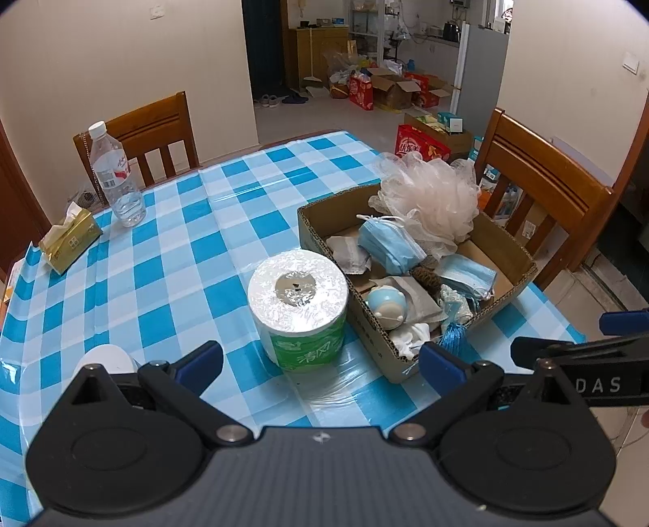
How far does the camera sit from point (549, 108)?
1.109 metres

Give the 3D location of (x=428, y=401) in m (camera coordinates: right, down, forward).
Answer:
(0.123, 0.148, 0.309)

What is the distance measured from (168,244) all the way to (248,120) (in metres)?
1.887

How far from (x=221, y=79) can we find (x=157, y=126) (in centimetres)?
126.3

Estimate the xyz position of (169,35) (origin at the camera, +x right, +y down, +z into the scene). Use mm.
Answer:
(-953, -1487, 1271)

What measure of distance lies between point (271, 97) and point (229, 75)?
5.245ft

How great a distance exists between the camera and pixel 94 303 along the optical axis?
0.400 metres

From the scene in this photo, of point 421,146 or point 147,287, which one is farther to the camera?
point 421,146

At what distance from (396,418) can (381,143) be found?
240.0 cm

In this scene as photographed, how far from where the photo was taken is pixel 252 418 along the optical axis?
302 mm

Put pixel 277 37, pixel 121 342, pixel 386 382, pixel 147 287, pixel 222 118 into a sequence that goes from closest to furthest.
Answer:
1. pixel 386 382
2. pixel 121 342
3. pixel 147 287
4. pixel 222 118
5. pixel 277 37

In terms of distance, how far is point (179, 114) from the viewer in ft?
2.537

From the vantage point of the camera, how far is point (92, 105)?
1296 millimetres

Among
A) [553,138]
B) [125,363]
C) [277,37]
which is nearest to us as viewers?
[125,363]

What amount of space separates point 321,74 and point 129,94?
264.0cm

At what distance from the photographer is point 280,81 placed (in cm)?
345.8

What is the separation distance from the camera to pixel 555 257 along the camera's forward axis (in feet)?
1.820

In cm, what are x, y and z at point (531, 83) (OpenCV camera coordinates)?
(116.9, -105.5, 112.5)

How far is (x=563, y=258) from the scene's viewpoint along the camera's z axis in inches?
21.15

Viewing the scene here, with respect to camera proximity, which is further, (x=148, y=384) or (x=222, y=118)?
(x=222, y=118)

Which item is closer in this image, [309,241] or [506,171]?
[309,241]

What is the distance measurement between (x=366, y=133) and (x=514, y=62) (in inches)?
58.71

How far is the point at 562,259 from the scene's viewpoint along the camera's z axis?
54.0 centimetres
